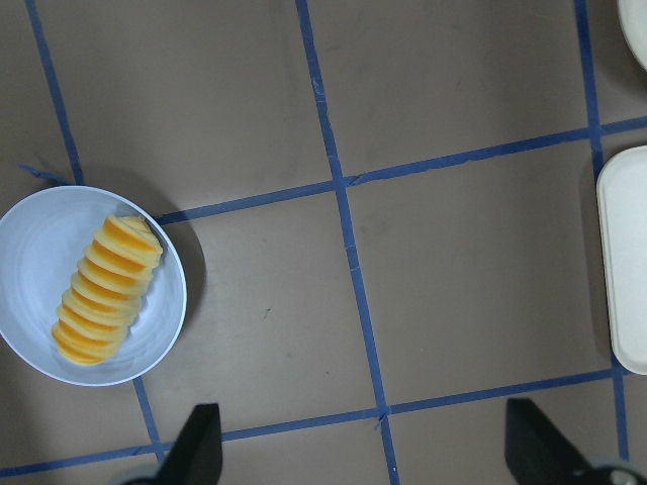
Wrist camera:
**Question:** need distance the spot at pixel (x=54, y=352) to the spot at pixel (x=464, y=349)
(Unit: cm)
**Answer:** Measured point to point, the spot at pixel (x=54, y=352) and the spot at pixel (x=464, y=349) are 41.6 cm apart.

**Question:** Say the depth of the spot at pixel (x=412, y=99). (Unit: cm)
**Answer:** Along the camera's viewing axis, the spot at pixel (x=412, y=99) is 43.0 cm out.

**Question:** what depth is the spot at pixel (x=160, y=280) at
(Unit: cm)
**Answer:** The depth of the spot at pixel (x=160, y=280) is 46.9 cm.

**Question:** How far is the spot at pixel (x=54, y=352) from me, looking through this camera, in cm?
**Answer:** The distance between the lens and the spot at pixel (x=54, y=352) is 47.8 cm.

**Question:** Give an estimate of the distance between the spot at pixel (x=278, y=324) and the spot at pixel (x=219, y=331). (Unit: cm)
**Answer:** The 3D distance between the spot at pixel (x=278, y=324) and the spot at pixel (x=219, y=331) comes to 6.1 cm.

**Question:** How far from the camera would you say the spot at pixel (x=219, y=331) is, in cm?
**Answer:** The range from the camera to the spot at pixel (x=219, y=331) is 48.1 cm.

